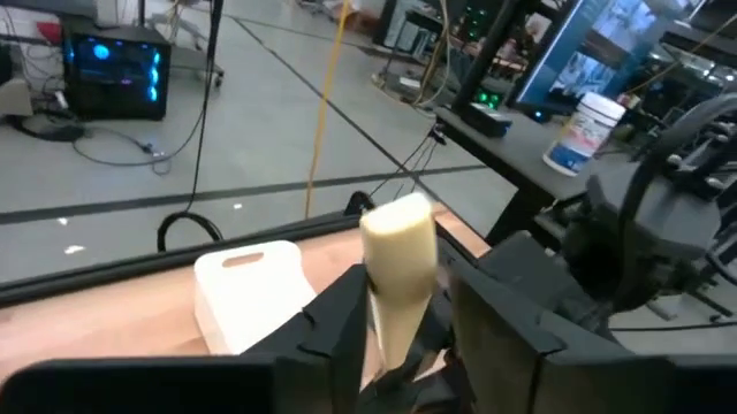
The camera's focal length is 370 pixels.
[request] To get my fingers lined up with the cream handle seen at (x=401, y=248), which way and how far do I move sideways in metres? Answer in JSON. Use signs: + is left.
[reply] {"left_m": 0.003}
